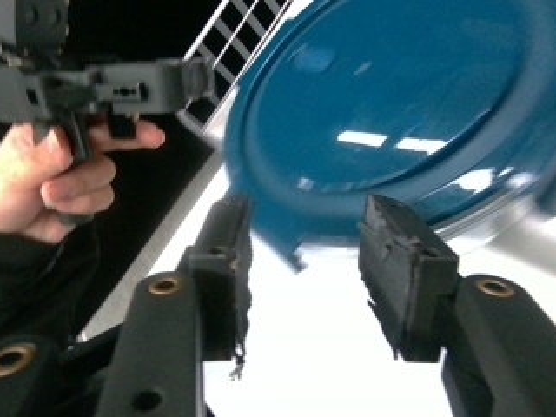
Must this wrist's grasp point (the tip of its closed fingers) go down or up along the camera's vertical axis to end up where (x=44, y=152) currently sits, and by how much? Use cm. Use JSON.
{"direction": "up", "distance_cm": 4.1}

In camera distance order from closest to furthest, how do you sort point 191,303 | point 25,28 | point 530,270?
point 191,303, point 25,28, point 530,270

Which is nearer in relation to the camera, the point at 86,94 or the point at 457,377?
the point at 457,377

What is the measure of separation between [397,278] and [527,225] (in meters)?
0.31

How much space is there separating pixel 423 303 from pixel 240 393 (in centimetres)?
40.8

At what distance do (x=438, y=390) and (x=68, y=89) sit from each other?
0.35m

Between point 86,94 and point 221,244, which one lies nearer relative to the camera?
point 221,244

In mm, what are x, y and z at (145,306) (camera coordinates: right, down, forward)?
(-22, 16, 62)

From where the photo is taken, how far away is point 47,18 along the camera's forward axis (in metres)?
0.23

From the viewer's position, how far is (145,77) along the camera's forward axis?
0.628 ft

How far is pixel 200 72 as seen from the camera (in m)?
0.21

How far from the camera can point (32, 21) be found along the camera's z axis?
22.3cm

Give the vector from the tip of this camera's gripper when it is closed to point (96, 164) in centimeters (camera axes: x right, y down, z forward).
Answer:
(-13.1, -3.7, 14.3)

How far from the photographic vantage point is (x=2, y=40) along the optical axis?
217 millimetres

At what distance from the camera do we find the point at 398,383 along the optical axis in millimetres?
342

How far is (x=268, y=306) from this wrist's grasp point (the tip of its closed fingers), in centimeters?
36.2

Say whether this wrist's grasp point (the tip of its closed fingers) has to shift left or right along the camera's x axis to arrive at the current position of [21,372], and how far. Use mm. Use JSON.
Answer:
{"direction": "left", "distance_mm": 41}

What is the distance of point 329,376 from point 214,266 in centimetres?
35.4

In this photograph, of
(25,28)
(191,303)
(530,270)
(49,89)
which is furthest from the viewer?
(530,270)

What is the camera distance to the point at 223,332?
0.07m

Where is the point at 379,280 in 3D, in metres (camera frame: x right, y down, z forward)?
(0.024, 0.017, 0.088)

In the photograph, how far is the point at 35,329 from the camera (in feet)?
1.06

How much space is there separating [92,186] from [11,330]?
0.534ft

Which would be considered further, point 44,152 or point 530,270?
point 530,270

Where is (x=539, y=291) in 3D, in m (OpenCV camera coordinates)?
(0.207, 0.065, 0.302)

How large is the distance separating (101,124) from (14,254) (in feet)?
0.41

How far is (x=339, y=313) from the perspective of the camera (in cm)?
40.2
